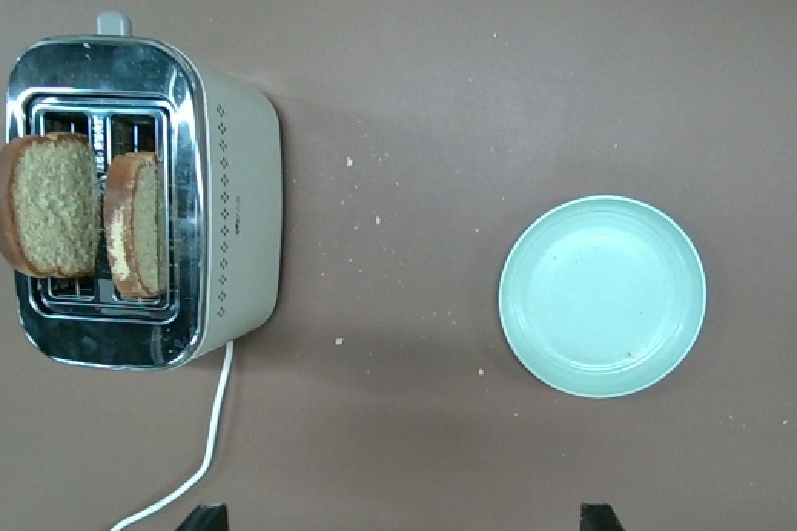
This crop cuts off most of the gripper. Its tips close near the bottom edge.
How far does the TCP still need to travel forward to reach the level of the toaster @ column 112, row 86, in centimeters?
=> 27.4 cm.
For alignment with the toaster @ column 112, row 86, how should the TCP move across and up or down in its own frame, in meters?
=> Shift 0.227 m to the left and 0.186 m up.
